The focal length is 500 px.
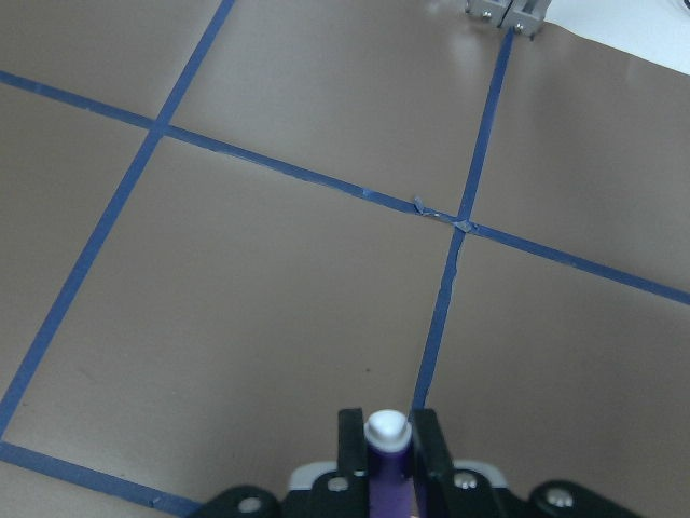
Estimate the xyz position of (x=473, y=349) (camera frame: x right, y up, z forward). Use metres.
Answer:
(0.089, -0.062, 0.354)

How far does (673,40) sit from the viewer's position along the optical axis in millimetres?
494

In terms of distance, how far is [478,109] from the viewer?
1.413ft

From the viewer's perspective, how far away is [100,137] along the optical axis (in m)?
0.38

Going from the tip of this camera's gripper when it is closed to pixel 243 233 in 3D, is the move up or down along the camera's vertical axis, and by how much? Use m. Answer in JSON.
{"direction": "up", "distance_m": 0.077}

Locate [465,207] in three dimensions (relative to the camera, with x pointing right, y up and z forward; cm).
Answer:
(9.2, 4.2, 39.4)

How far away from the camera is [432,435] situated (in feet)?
0.43

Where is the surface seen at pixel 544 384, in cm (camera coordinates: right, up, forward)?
(13.8, -8.7, 35.1)

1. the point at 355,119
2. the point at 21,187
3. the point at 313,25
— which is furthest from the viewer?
the point at 313,25

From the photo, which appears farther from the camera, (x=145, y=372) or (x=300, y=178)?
(x=300, y=178)

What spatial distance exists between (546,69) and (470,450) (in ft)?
1.12

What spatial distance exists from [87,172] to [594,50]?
0.46 meters

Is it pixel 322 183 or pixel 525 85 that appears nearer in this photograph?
pixel 322 183

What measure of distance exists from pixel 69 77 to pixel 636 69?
50.0 cm

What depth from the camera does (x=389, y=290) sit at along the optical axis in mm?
361

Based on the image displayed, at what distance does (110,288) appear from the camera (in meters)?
0.34

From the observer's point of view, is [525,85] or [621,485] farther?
[525,85]

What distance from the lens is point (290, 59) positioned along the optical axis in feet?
1.39

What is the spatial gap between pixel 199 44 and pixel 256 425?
12.16 inches

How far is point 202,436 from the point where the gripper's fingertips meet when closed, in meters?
0.19

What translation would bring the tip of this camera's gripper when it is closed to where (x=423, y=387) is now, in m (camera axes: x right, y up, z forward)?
(0.039, -0.029, 0.179)

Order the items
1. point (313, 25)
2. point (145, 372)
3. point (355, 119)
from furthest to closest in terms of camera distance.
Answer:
point (313, 25) → point (355, 119) → point (145, 372)

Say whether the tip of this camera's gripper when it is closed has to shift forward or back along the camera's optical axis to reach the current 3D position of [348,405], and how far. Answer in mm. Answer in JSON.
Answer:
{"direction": "forward", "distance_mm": 168}

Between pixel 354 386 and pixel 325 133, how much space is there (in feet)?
0.66

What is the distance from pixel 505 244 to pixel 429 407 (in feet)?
0.46

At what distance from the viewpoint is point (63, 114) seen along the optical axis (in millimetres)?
378

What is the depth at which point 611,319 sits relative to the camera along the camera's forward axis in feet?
1.23
